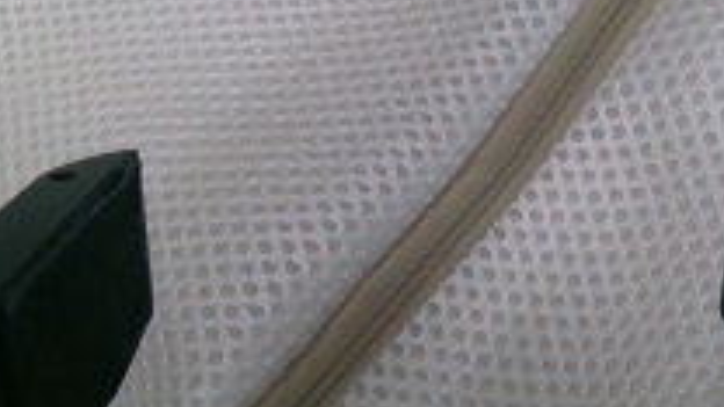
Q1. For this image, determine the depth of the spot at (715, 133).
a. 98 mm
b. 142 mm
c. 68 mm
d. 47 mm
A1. b.

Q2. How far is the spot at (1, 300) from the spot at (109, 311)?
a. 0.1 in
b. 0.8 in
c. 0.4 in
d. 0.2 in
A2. b.

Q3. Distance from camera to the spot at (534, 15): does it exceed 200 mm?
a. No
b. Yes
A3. a.

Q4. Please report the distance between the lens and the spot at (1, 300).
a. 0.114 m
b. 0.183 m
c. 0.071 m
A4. c.

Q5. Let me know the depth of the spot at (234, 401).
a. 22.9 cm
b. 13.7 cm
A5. b.

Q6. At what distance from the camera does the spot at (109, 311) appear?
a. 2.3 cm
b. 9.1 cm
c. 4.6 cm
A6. b.

